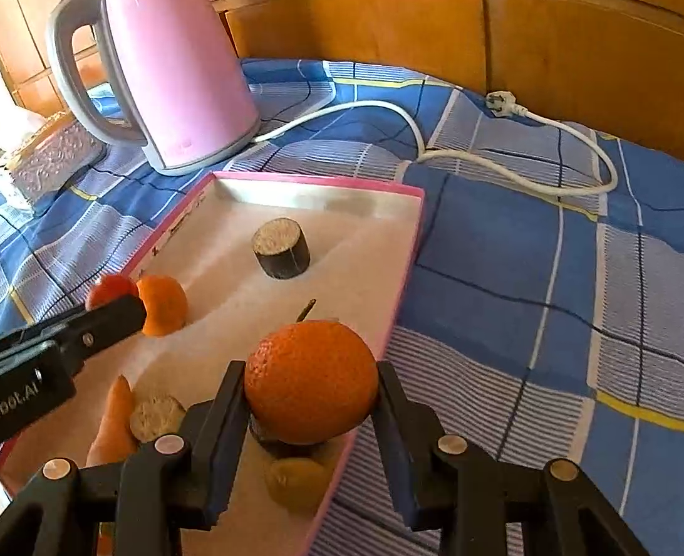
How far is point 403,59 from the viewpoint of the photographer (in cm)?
40.1

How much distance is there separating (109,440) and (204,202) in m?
0.213

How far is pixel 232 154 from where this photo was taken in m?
0.381

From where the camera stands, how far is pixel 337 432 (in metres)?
0.096

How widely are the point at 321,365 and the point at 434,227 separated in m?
0.196

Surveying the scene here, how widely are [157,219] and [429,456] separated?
333 millimetres

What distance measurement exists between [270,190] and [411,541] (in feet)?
0.856

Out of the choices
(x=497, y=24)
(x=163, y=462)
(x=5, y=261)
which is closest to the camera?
(x=163, y=462)

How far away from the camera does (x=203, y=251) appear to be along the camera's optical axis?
28.1 centimetres

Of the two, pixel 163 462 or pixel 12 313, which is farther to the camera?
pixel 12 313

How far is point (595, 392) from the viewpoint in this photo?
0.573 feet

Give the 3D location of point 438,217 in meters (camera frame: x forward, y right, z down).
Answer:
(0.271, 0.071, -0.043)

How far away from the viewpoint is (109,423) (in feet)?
0.529

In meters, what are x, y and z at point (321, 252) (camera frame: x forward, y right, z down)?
(0.264, -0.014, -0.017)

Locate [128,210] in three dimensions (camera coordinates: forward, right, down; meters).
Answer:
(0.351, -0.220, -0.069)

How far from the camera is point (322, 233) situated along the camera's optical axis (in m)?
0.276

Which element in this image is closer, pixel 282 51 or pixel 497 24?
pixel 497 24

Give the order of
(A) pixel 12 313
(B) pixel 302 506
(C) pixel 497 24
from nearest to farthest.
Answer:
(B) pixel 302 506
(A) pixel 12 313
(C) pixel 497 24

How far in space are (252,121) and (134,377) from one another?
0.297 metres

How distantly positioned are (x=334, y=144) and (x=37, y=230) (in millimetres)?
380

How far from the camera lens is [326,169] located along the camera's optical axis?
0.317m

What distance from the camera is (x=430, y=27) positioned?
0.358 metres

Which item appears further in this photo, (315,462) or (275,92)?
(275,92)
